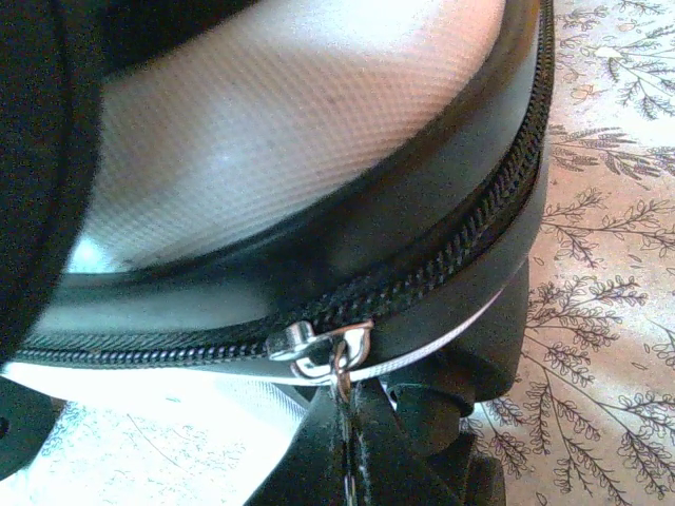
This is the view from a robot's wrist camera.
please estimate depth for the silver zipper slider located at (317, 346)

Approximately 8.1 centimetres

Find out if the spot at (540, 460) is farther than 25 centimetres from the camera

No

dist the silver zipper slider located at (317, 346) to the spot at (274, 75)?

Approximately 5.0 centimetres

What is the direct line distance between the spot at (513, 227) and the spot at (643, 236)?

Approximately 13.2 centimetres

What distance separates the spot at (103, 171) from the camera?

Approximately 6.4 centimetres

